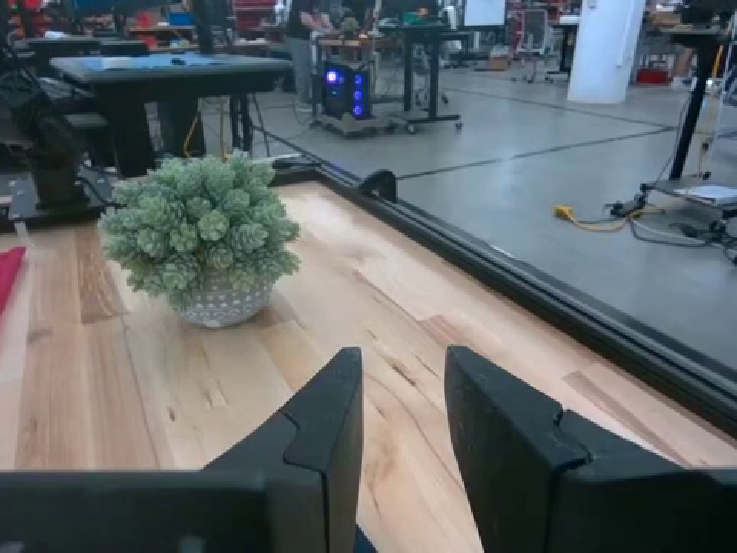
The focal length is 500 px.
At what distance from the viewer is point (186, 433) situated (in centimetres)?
31.9

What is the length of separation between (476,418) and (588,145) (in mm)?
4637

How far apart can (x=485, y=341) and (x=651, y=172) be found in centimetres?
380.2

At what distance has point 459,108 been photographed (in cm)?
522.5

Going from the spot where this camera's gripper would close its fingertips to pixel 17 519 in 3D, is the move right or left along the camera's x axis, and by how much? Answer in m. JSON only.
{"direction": "left", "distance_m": 0.033}

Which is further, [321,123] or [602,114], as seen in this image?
[602,114]

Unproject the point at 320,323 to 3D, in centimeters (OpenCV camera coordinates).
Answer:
(-4.3, 4.1, 43.5)

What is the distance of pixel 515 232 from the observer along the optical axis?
267.9cm

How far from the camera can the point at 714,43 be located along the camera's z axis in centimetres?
235.8

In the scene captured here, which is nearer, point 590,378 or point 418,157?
point 590,378

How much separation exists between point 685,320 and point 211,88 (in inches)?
74.84

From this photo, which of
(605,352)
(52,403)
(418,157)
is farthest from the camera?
(418,157)

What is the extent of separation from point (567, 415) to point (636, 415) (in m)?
0.32

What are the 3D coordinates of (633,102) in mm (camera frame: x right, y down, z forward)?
(2911, -1918, 5509)

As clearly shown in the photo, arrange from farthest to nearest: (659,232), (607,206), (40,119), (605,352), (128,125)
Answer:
(607,206) > (659,232) > (128,125) > (40,119) > (605,352)

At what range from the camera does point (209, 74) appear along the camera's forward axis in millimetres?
1088

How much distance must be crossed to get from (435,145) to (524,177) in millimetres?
1015

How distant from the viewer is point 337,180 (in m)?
0.77

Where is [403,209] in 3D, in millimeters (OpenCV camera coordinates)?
(45, -87, 653)

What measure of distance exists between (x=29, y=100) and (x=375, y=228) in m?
0.43

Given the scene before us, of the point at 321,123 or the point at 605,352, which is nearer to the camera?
the point at 605,352

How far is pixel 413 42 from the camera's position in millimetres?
4397

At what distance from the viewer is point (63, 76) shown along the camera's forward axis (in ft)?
3.51

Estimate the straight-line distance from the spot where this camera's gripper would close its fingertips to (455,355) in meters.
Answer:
0.01

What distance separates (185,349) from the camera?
15.74 inches

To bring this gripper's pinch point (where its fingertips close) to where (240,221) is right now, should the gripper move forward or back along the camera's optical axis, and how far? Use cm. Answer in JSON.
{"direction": "forward", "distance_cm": 26.0}

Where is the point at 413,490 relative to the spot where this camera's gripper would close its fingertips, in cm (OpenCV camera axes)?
(1.8, 10.3, 17.4)
